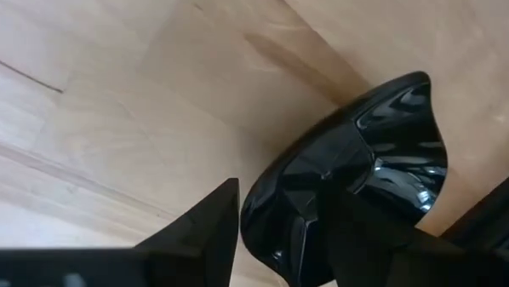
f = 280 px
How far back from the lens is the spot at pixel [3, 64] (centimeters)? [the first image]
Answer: 7.8 centimetres.
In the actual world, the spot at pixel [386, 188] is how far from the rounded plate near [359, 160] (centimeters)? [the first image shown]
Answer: 1.7 centimetres.
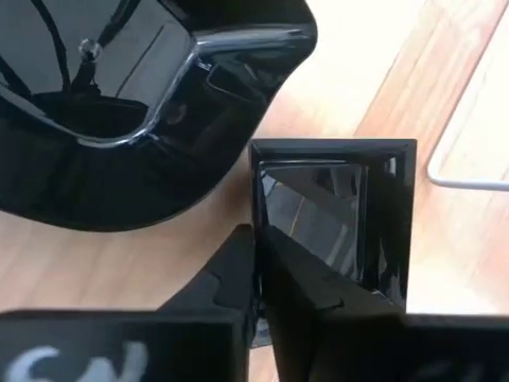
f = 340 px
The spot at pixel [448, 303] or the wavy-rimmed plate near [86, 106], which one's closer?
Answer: The wavy-rimmed plate near [86, 106].
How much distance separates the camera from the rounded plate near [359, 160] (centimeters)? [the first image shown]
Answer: 9.6 centimetres.
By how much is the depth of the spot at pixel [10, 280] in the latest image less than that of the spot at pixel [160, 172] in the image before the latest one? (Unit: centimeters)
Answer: 2.2 centimetres.
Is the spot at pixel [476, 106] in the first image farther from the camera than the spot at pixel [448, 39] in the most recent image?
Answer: No.
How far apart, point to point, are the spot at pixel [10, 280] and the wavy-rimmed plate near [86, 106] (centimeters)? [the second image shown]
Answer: 4.9 centimetres.
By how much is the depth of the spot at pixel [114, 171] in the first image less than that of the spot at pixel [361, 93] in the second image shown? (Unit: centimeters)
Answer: 2.4 centimetres.
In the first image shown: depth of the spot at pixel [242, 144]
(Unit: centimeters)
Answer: 10.6 centimetres.
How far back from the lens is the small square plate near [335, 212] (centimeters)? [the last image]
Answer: 12.1 centimetres.
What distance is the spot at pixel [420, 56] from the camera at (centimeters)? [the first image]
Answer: 10.0 centimetres.
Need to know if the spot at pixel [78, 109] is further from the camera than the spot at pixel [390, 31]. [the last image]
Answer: No.
